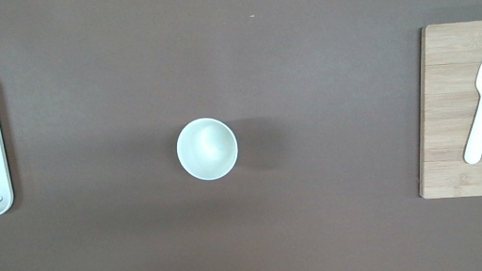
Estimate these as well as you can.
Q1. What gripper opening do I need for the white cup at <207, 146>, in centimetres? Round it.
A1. 8

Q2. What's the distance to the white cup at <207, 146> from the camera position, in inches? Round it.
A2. 20

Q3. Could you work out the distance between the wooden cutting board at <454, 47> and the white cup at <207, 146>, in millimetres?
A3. 359

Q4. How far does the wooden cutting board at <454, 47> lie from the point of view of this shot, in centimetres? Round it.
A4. 48

